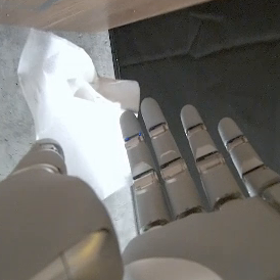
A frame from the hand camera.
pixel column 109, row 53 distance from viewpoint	35.2 inches
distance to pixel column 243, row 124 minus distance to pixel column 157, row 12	-3.3 inches
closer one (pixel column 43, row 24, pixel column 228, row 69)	pixel column 228, row 69
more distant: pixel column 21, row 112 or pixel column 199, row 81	pixel column 21, row 112
